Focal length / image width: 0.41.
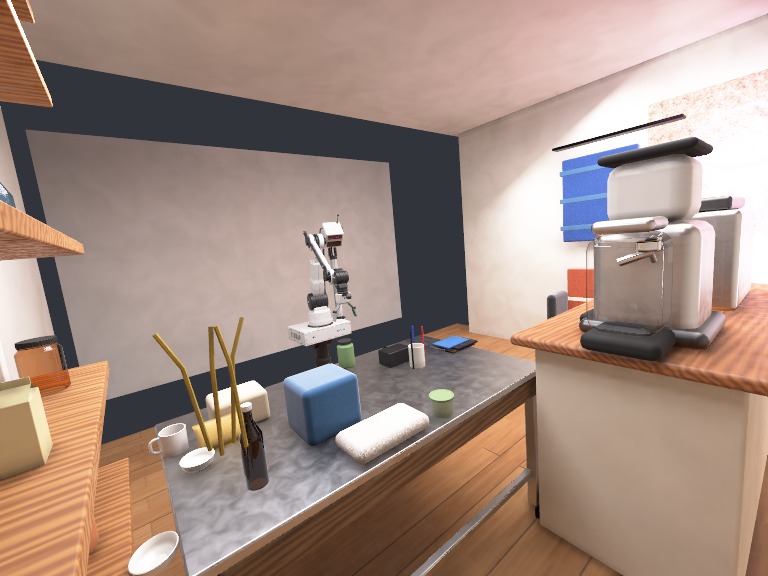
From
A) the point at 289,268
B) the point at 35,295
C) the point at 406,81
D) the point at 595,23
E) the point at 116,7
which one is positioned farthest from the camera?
the point at 289,268

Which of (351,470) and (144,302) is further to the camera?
(144,302)

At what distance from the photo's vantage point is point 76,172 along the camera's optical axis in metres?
3.649

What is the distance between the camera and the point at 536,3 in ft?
7.185

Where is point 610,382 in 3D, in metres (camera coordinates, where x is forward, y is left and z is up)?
(1.378, -0.937, -0.391)

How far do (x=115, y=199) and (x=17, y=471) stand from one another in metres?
4.315

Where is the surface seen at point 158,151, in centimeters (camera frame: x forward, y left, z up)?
(409.3, 277.0, 167.7)

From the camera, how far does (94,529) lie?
2.962 ft

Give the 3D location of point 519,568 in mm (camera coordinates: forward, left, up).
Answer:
(1541, -627, -1298)

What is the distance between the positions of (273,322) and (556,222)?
413.2 centimetres

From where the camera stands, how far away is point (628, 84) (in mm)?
3261

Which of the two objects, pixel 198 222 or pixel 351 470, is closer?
pixel 351 470

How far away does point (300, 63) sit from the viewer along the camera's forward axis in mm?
2646

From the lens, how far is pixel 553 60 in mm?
2968

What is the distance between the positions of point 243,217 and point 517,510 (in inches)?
180.08

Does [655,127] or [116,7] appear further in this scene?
[655,127]

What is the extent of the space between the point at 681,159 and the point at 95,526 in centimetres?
222.6

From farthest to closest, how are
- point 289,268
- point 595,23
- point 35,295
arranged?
1. point 289,268
2. point 595,23
3. point 35,295

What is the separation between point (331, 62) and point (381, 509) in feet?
10.548

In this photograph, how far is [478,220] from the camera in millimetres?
4840

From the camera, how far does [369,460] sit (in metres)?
1.108

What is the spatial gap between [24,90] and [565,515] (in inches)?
105.84

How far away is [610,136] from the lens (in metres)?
3.264
